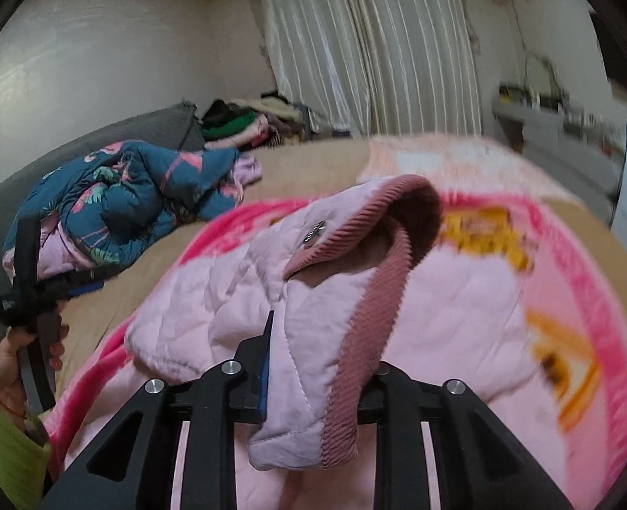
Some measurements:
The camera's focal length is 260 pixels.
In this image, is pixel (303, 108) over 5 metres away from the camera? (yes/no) no
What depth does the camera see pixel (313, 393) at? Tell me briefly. The camera's distance to pixel (313, 393) comes out to 0.070 metres.
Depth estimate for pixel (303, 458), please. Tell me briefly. Pixel (303, 458) lies at roughly 0.061 metres from the camera.
